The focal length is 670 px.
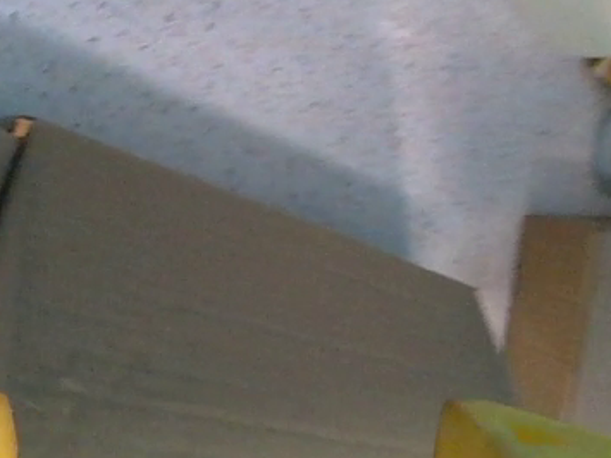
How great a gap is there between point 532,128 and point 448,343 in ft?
0.68

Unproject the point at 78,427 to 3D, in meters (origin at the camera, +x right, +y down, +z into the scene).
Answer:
(-0.063, 0.055, 0.182)

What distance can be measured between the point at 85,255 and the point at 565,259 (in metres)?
0.36

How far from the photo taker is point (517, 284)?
50.8 cm

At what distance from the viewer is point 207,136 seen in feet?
1.09

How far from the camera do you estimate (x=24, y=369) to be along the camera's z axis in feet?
0.59

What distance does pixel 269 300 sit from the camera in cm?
26.7

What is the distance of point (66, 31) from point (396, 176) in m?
0.22

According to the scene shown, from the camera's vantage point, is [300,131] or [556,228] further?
[556,228]

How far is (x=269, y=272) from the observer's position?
276mm

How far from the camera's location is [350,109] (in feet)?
1.26

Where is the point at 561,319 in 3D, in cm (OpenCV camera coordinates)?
(17.2, 6.0, 48.4)

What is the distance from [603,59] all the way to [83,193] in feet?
1.33

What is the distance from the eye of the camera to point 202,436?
21.1 centimetres

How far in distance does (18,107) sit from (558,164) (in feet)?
1.27

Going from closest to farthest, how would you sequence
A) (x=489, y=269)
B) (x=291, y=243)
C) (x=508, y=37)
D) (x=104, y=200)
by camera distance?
(x=104, y=200), (x=291, y=243), (x=508, y=37), (x=489, y=269)

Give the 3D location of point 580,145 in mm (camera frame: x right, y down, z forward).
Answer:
(202, -63, 523)

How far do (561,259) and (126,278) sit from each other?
352 mm

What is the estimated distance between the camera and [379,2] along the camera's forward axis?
0.38 m

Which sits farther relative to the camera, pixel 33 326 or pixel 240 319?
pixel 240 319

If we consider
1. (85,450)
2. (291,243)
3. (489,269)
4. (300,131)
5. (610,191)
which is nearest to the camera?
(85,450)

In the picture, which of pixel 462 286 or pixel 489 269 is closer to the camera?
pixel 462 286

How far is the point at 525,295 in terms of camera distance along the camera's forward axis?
1.651 ft
